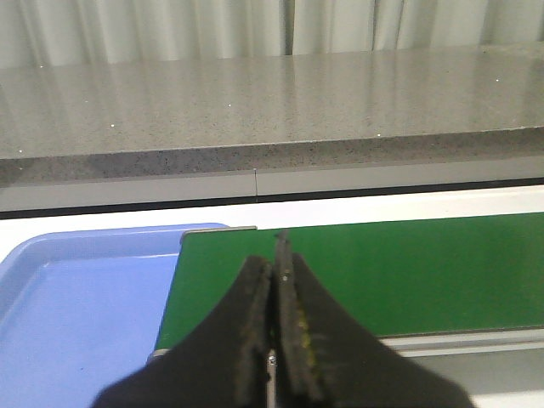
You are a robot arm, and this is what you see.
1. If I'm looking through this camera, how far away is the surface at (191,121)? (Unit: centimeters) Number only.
66.7
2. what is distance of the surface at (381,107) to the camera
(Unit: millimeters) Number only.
696
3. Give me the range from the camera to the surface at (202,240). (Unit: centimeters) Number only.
41.9
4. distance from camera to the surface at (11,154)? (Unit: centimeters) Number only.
56.6
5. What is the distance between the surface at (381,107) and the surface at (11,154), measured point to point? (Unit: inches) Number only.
21.7
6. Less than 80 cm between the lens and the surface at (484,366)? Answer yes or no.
Yes
